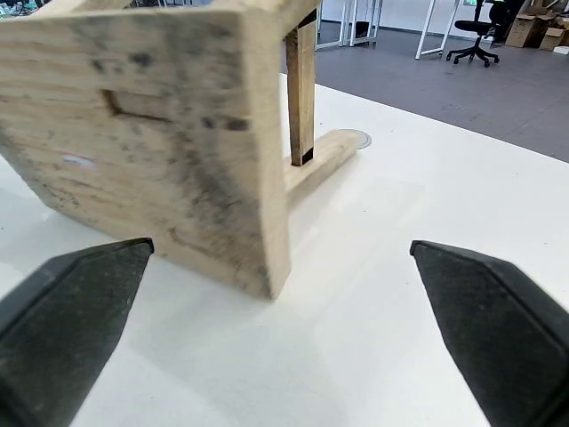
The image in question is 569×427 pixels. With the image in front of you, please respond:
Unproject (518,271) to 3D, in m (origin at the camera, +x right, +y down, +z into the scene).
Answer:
(0.055, 0.010, 0.063)

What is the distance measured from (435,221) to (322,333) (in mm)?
143

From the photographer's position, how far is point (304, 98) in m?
0.21

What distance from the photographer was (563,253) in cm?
19.9

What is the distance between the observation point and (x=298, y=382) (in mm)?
137

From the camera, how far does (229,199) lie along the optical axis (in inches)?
4.99

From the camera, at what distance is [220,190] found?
126mm

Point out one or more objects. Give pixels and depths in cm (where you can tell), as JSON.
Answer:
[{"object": "crossbar", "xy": [301, 89]}, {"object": "table", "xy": [382, 240], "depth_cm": 21.2}, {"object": "round grommet", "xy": [365, 140], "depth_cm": 34.1}]

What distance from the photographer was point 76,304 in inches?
2.49

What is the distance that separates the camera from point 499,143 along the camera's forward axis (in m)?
0.32

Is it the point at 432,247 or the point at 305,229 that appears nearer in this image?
the point at 432,247

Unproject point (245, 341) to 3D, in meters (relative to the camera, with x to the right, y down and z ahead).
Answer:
(-0.022, 0.065, 0.155)

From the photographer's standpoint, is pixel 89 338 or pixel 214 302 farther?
pixel 214 302

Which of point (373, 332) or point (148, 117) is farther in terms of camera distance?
point (373, 332)

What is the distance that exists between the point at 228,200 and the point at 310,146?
0.15 m

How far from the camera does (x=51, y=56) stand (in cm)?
11.7

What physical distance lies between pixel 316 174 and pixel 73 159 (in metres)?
0.19

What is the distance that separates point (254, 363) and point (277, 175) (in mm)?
100
